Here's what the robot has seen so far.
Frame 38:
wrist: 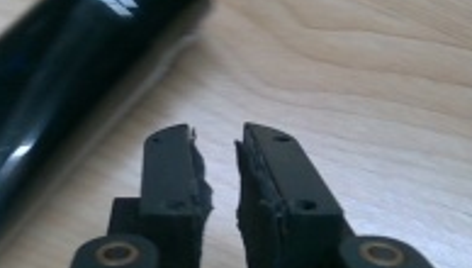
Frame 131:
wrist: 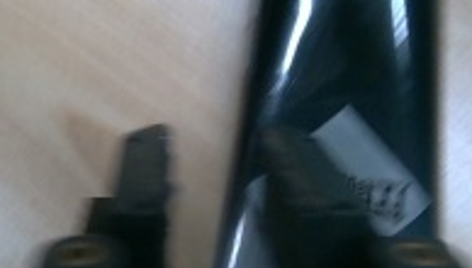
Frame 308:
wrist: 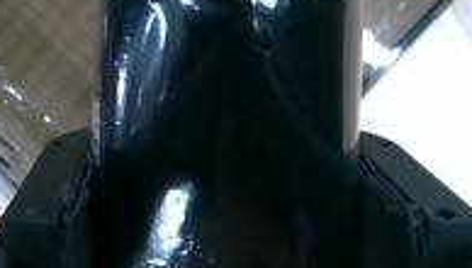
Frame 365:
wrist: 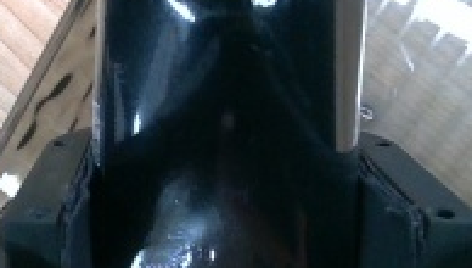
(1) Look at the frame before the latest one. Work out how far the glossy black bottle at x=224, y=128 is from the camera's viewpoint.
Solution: Around 7.0 centimetres.
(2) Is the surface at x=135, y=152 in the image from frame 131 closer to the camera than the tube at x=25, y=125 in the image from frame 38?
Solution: Yes.
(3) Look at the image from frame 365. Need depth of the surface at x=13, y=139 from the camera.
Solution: Around 13.6 centimetres.
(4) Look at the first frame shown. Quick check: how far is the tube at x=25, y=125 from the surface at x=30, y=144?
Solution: Around 0.6 centimetres.
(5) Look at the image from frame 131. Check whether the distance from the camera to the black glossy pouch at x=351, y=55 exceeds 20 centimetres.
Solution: No.
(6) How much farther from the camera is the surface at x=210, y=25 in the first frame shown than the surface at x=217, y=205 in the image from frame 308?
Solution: 10.8 centimetres.
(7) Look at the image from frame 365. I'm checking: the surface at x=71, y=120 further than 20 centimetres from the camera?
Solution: No.
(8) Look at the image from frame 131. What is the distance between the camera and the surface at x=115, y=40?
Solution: Around 14.7 centimetres.
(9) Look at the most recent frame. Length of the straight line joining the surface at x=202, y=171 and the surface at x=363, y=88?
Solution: Around 13.0 centimetres.
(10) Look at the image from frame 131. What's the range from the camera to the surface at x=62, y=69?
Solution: Around 14.6 centimetres.
